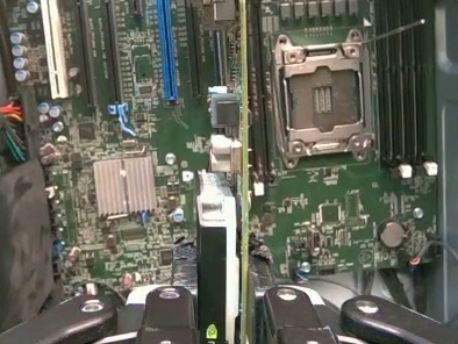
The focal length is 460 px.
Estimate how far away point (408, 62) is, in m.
0.351
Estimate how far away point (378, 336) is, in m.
0.091
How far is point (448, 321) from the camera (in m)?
0.365
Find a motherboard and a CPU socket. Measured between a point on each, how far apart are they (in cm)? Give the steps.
Motherboard: at (133, 81), depth ≈ 34.5 cm
CPU socket: at (321, 101), depth ≈ 35.1 cm
Difference across the image ≈ 14.4 cm
Depth difference = 35.1 − 34.5 = 0.6 cm
Straight-line distance = √(difference across the image² + depth difference²) = √(14.4² + 0.6²) = 14.4 cm
